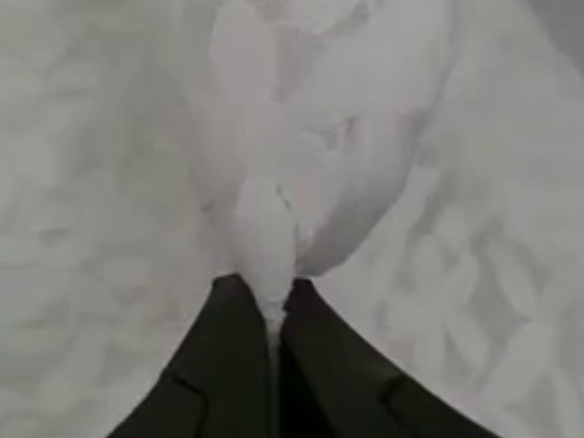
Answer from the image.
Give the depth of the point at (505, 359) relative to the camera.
8.9 in
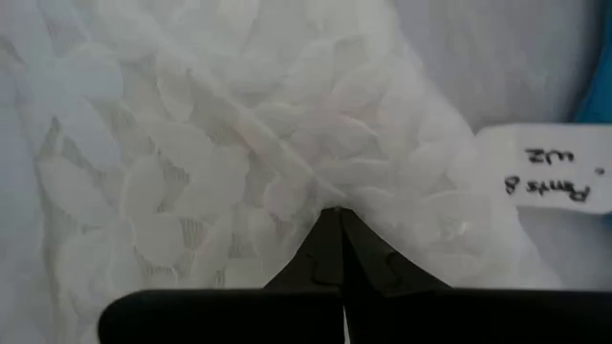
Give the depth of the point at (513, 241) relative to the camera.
4.4 in
